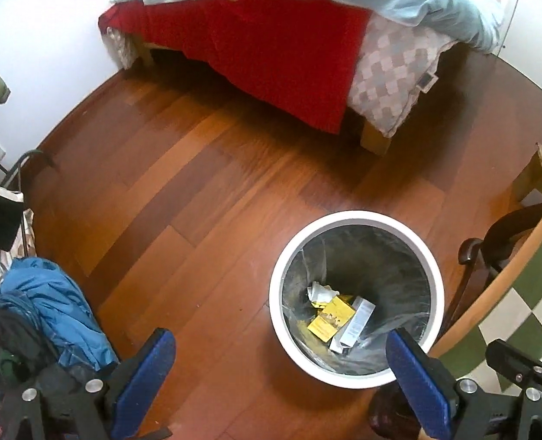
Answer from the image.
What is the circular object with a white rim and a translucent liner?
A waste bin.
Depth reading at the pale grey box at (357, 319)? (Unit: cm) Just the number.
50.4
Depth order question: does the round white bin at (357, 216) come after the yellow packet at (331, 317) going away from the camera? Reply YES or NO.
NO
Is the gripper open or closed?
It is open.
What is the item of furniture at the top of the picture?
A bed.
